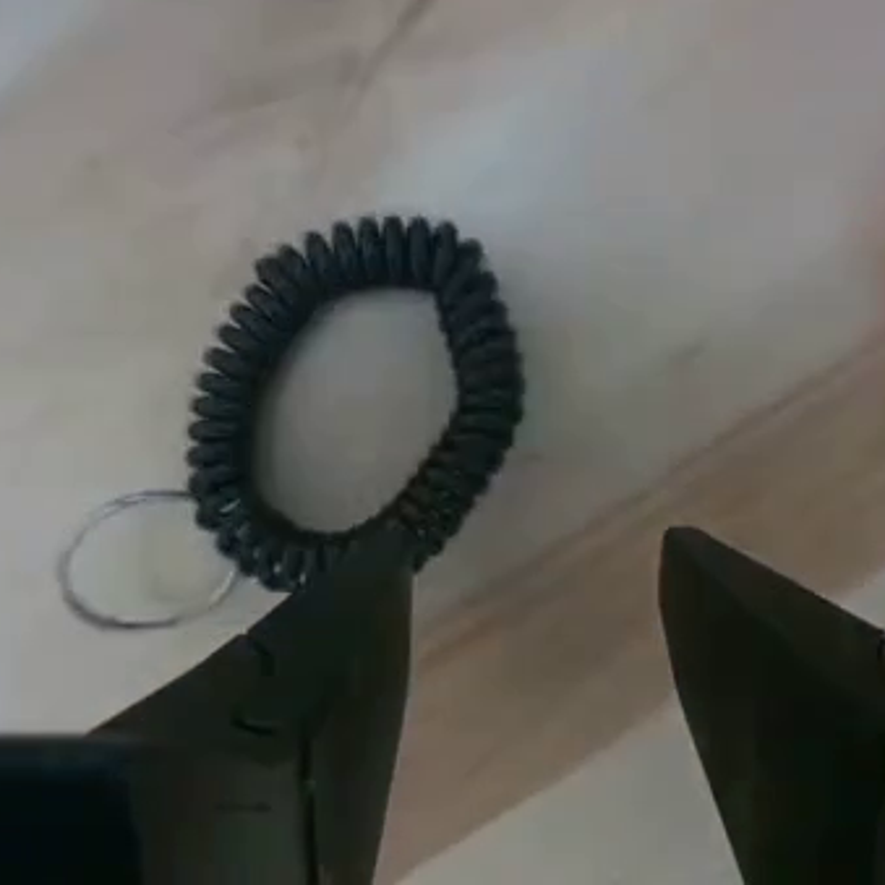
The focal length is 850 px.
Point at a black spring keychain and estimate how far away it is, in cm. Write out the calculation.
Pixel: (358, 403)
Edge pixels: (215, 605), (464, 240)
Apparent size = √((464 - 215)² + (605 - 240)²) = 442 px
Real size ≈ 6.6 cm
Depth = focal length · real size / apparent size = 850 · 6.6 / 442 = 12.7 cm
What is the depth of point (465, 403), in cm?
11.5
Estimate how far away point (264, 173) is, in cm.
11.9
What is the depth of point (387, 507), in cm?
12.1
